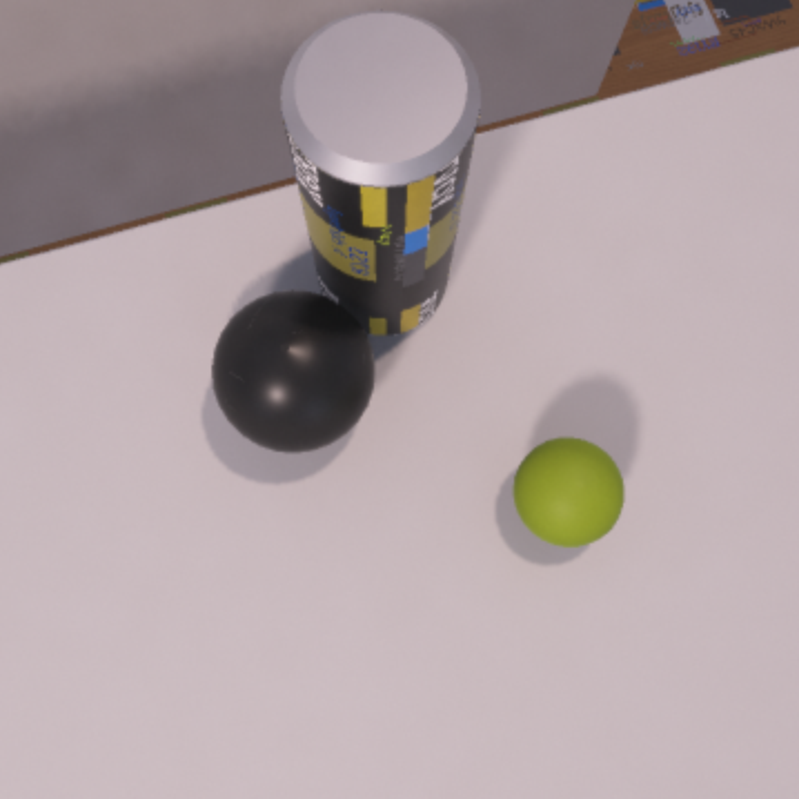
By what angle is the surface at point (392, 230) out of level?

90 deg

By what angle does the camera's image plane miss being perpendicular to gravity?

13 deg

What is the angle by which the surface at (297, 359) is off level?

11 deg

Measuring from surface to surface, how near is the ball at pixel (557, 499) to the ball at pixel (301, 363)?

2.3 inches

